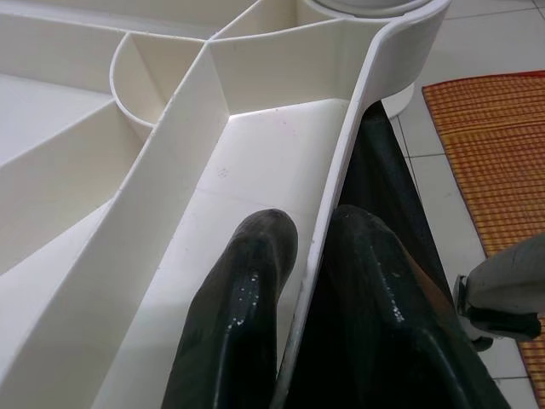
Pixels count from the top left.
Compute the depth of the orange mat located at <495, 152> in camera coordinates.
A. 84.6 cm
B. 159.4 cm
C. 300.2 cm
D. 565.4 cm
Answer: A
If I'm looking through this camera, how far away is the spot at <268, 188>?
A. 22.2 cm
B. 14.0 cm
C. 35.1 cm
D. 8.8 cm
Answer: B
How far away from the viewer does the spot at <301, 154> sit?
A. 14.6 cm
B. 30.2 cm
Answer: A
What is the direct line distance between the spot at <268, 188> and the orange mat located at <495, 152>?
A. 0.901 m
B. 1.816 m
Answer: A
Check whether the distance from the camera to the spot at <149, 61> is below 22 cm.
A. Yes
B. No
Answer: A
